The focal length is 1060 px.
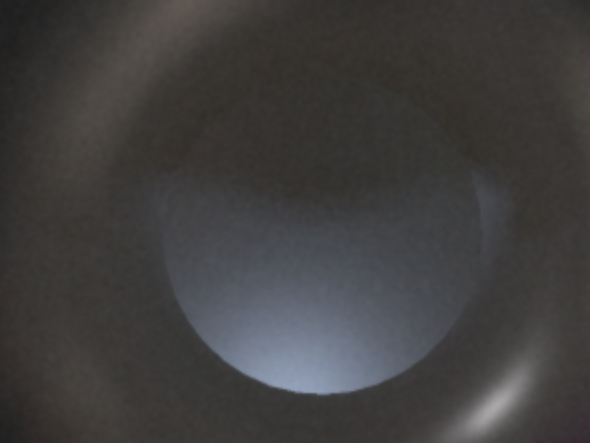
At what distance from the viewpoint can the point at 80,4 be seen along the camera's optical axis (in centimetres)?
23.2

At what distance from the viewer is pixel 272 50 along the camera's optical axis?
0.25 metres

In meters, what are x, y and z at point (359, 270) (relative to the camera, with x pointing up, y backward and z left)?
(-0.012, -0.253, -0.015)

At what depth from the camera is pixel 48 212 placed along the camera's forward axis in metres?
0.24

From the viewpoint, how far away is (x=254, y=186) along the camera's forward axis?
0.828 ft

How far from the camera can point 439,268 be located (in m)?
0.25

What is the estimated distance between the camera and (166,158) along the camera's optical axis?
0.25 m

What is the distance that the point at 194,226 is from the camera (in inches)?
9.96

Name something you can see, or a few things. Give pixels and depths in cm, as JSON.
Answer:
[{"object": "bowl", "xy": [335, 246], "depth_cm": 25.3}]

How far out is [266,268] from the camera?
0.25 meters
